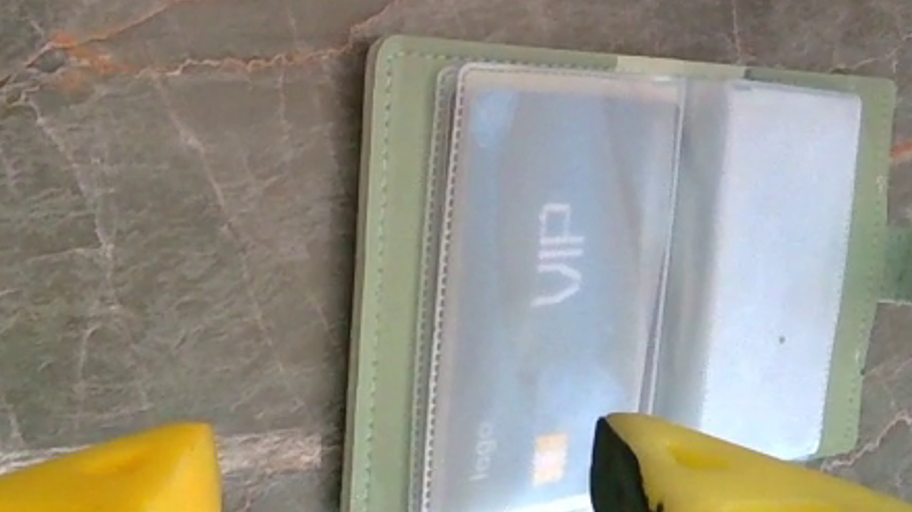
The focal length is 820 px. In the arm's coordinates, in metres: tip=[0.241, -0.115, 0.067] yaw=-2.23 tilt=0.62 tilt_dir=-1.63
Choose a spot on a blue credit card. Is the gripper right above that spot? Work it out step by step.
Blue credit card: at (562, 156)
Going straight down, the gripper lands at: (239, 324)
Error right in the image ≈ 0.062 m
Error up in the image ≈ 0.026 m
Image right, in the arm's axes = (cos(yaw), sin(yaw)) = (cos(-2.23), sin(-2.23)) = (-0.612, -0.790)
Image up, in the arm's axes = (-sin(yaw), cos(yaw)) = (0.790, -0.612)
Move = error right * image right + error up * image up = 0.062 * (-0.612, -0.790) + 0.026 * (0.790, -0.612) = (-0.017, -0.065) m
Target = tip + move = (0.241, -0.115) + (-0.017, -0.065) = (0.224, -0.180) m
Length of the move = sqrt((-0.017)^2 + (-0.065)^2) = 0.067 m
Lined up (within 0.02 m)? 0.067 >= 0.02, so no
